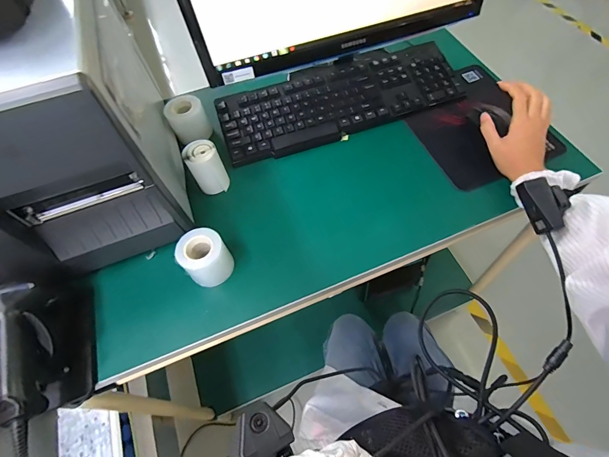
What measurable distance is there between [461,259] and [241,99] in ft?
2.95

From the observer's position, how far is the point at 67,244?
457 millimetres

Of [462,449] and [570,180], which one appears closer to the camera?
[462,449]

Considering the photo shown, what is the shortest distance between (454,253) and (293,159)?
79.7 cm

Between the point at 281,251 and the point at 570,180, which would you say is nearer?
the point at 570,180

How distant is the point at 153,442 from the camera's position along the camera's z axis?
0.66 m

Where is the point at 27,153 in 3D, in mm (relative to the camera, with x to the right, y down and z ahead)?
(-256, -70, 338)

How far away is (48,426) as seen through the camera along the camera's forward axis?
1.497 ft

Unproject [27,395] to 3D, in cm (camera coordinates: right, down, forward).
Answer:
(-28.0, 17.0, 37.0)

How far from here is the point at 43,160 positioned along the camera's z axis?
0.35 m

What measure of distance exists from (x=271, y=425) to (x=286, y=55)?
54.7cm

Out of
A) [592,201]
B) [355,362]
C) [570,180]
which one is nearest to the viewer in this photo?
[592,201]

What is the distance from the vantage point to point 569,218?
0.41 meters

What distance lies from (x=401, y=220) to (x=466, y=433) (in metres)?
0.34

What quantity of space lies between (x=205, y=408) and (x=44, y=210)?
686mm

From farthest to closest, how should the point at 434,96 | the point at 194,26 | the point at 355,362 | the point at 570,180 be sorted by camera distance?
the point at 355,362 → the point at 434,96 → the point at 194,26 → the point at 570,180

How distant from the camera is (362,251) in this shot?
587 millimetres

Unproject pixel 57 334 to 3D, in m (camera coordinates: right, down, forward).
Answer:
(-0.300, 0.129, 0.441)

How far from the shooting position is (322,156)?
1.990ft

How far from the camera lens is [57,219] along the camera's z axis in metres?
0.44

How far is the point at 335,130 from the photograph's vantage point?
0.59m

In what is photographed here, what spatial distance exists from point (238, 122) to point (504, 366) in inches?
41.60

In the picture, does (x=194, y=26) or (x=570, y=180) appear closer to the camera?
(x=570, y=180)
